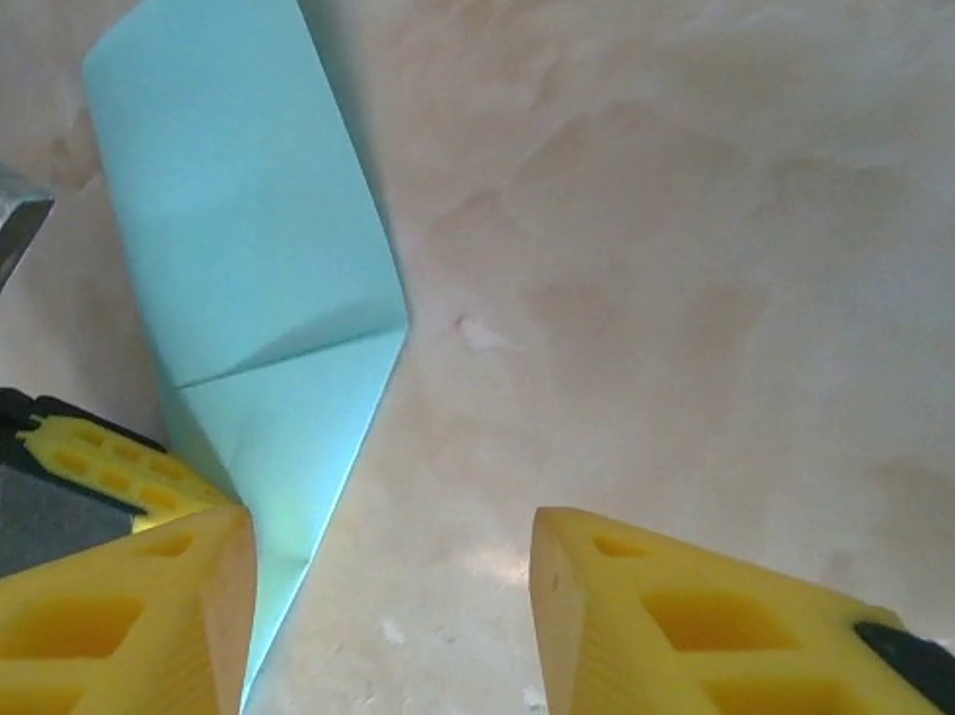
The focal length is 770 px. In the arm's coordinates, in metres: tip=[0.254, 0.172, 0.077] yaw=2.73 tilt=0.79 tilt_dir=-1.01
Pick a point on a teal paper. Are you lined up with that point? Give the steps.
Teal paper: pixel (262, 262)
Spot straight below the gripper: (620, 429)
Offset right in the picture ≈ -0.097 m
Offset up in the picture ≈ 0.028 m
Picture right, in the arm's axes = (cos(yaw), sin(yaw)) = (cos(2.73), sin(2.73)) = (-0.916, 0.400)
Picture up, in the arm's axes = (-sin(yaw), cos(yaw)) = (-0.400, -0.916)
Move = offset right × picture right + offset up × picture up = -0.097 × (-0.916, 0.400) + 0.028 × (-0.400, -0.916) = (0.078, -0.064) m
New position = tip + move = (0.254, 0.172) + (0.078, -0.064) = (0.332, 0.108) m
Length of the move = √(0.078² + (-0.064)²) = 0.101 m
Lined up (within 0.02 m)? 0.101 ≥ 0.02, so no
